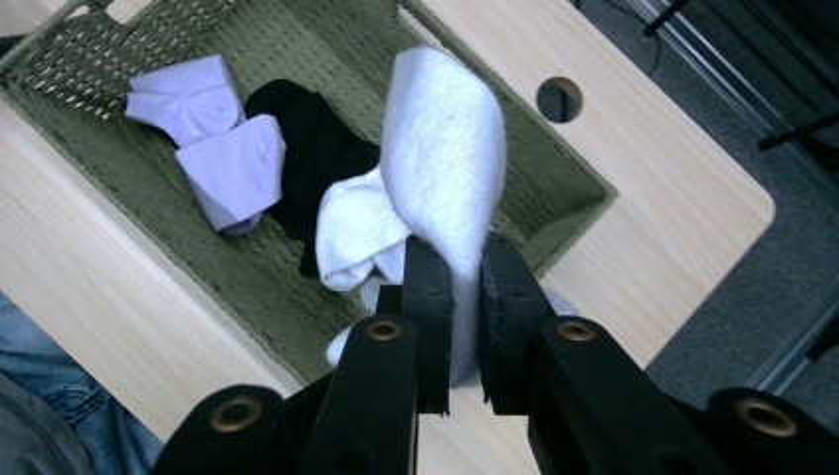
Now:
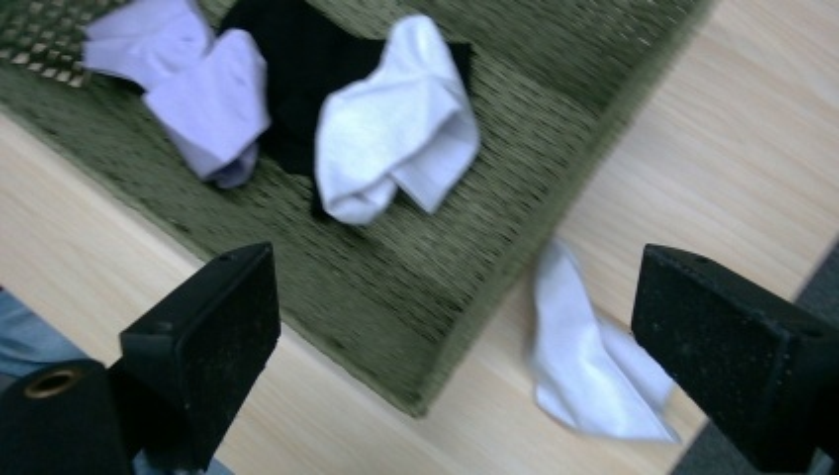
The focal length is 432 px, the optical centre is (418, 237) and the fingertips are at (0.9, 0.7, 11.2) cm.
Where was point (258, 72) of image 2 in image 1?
[279, 154]
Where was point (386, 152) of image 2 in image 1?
[371, 241]
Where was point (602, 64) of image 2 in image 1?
[536, 199]
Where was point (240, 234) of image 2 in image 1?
[235, 274]
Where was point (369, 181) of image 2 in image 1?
[356, 261]
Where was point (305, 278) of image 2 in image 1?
[286, 319]
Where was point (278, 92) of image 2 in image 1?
[290, 170]
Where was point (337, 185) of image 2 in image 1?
[331, 260]
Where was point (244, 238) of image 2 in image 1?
[239, 278]
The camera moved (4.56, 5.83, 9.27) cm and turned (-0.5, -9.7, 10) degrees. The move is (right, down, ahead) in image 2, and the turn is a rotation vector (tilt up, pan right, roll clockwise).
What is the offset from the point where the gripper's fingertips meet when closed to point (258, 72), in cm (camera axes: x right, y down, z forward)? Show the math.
In image 1: (279, 154)
Lens distortion: small
Corrected for the turn = (279, 154) rotated by (0.5, 9.7, -10) degrees = (344, 172)
Parallax in y = 172 - 72 = 100 px
Pixels from centre = 172 - 237 = -65 px
Depth = (focal length * move down - pixels from centre * move ahead) / parallax = (432 * 5.83 - (-65) * 9.27) / 100 = (2518.56 - (-602.55)) / 100 = 3121.11 / 100 = 31.2 cm
Right of the camera ~ -11.7 cm
Down from the camera ~ -12.0 cm
From the fingertips = (right, down, depth) - fingertips = (-11.7, -12.0, 31.2) - (0.9, 0.7, 11.2) = (-12.6, -12.7, 20.0) cm
Would closing now pinch that exact spot? no
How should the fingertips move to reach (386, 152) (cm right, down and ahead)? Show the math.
In image 1: (371, 241)
Lens distortion: small
Corrected for the turn = (371, 241) rotated by (0.5, 9.7, -10) degrees = (445, 239)
Parallax in y = 239 - 152 = 87 px
Pixels from centre = 239 - 237 = 2 px
Depth = (focal length * move down - pixels from centre * move ahead) / parallax = (432 * 5.83 - 2 * 9.27) / 87 = (2518.56 - 18.54) / 87 = 2500.02 / 87 = 28.7 cm
Right of the camera = (x - centre x) * depth / focal length = (386 - 418) * 28.7 / 432 = -2.1 cm
Down from the camera = (y - centre y) * depth / focal length = (152 - 237) * 28.7 / 432 = -5.6 cm
From the fingertips = (right, down, depth) - fingertips = (-2.1, -5.6, 28.7) - (0.9, 0.7, 11.2) = (-3.0, -6.3, 17.5) cm
Would closing now pinch that exact spot? no
